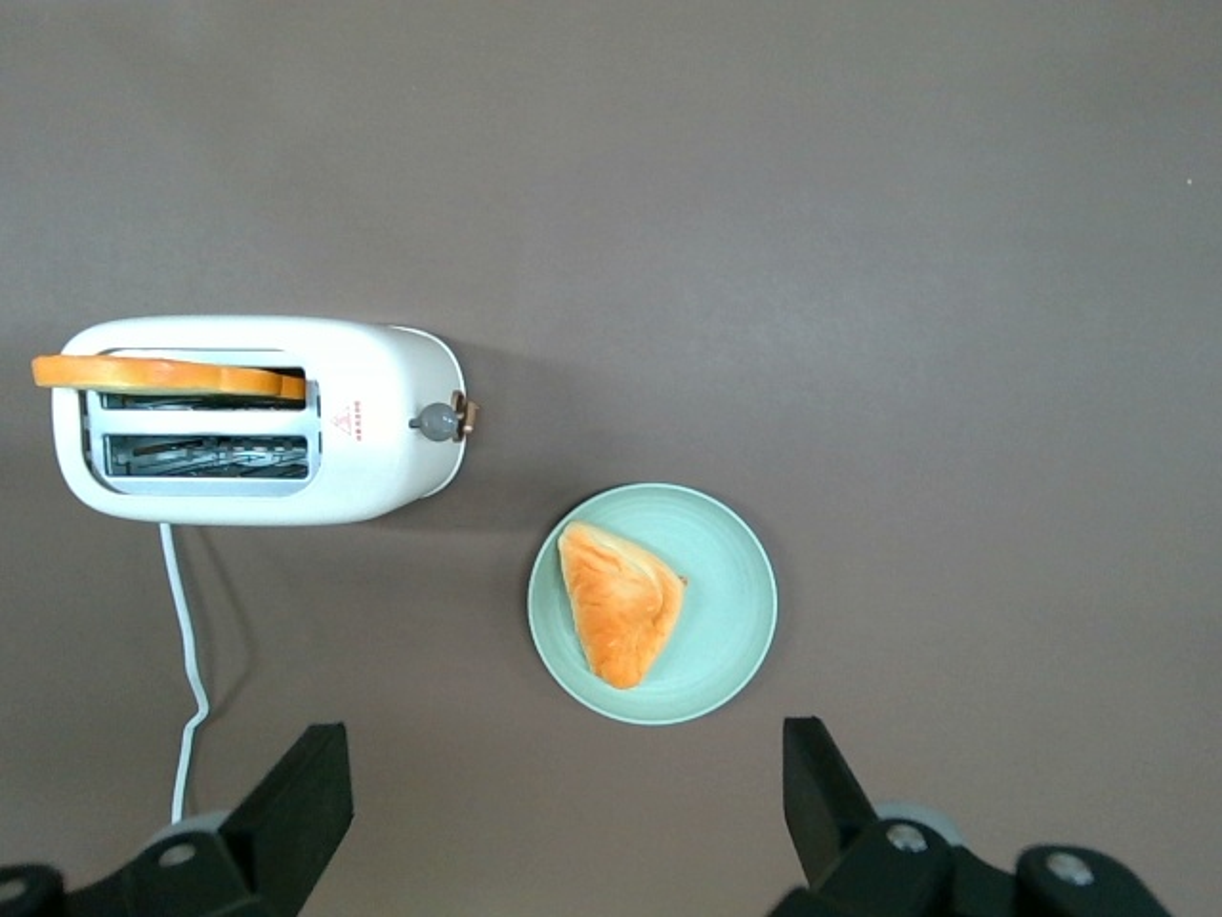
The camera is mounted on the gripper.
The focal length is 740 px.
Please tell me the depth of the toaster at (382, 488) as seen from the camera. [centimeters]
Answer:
Close to 45.1 cm.
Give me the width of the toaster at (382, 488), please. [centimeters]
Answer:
About 12.9 cm.
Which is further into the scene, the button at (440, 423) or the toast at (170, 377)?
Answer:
The button is the more distant one.
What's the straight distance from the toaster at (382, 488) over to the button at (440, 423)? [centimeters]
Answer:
Somewhere around 5.3 cm.
